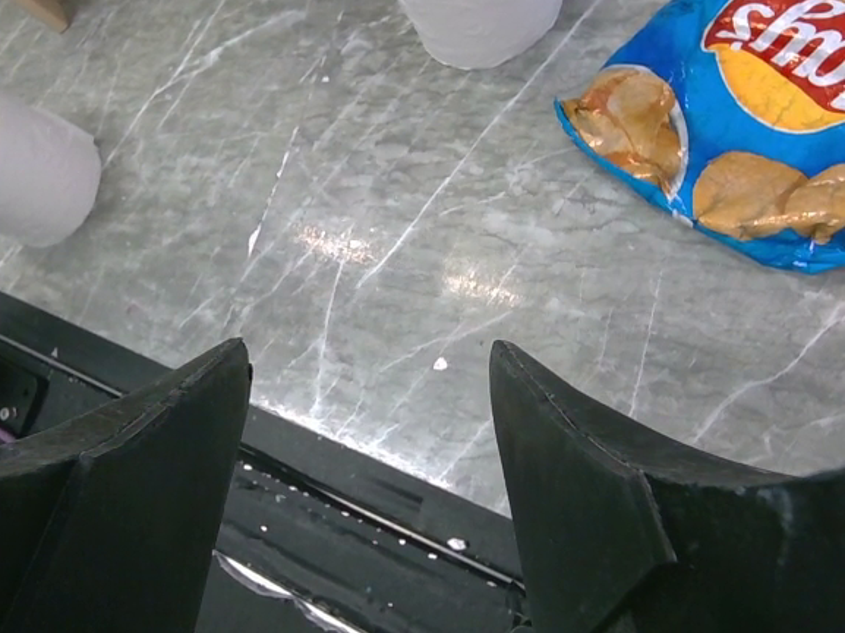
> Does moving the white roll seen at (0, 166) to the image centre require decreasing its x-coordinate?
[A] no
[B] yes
A
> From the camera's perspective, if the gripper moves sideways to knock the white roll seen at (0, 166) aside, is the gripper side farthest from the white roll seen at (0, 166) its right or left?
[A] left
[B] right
B
